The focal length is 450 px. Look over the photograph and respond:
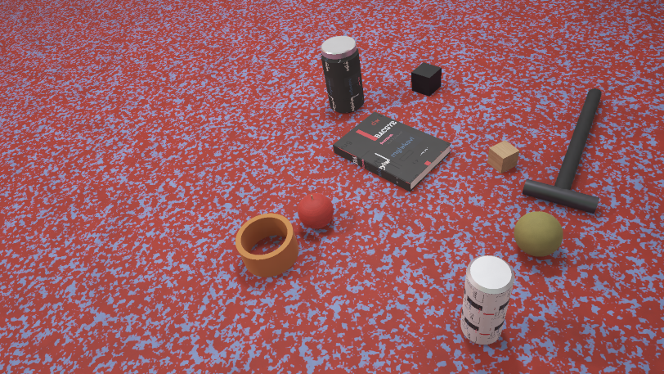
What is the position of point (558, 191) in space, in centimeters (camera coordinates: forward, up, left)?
(71.8, -0.7, -36.5)

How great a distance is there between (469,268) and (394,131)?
42.7 cm

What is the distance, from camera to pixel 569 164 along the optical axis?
2.478 ft

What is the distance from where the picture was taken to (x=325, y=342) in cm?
62.6

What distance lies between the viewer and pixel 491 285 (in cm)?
50.0

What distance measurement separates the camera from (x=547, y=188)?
726 millimetres

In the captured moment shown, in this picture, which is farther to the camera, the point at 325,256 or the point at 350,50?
the point at 350,50

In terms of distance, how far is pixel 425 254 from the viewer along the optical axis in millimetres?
703

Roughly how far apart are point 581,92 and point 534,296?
1.691ft

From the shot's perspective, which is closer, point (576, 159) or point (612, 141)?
point (576, 159)

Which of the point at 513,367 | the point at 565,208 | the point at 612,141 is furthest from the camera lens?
the point at 612,141

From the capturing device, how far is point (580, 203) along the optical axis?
27.64 inches

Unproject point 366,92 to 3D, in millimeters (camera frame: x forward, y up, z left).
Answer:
(1042, 220, -81)

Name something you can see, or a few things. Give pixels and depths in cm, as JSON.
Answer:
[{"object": "hammer", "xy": [571, 164], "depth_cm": 75.5}, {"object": "cube", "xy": [503, 156], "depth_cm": 77.8}, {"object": "book", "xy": [392, 150], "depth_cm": 85.4}]

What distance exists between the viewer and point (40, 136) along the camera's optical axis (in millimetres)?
1116

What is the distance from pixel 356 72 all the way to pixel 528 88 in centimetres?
37.3

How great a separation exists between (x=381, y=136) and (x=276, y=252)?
13.24 inches

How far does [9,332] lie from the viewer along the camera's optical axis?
0.718m
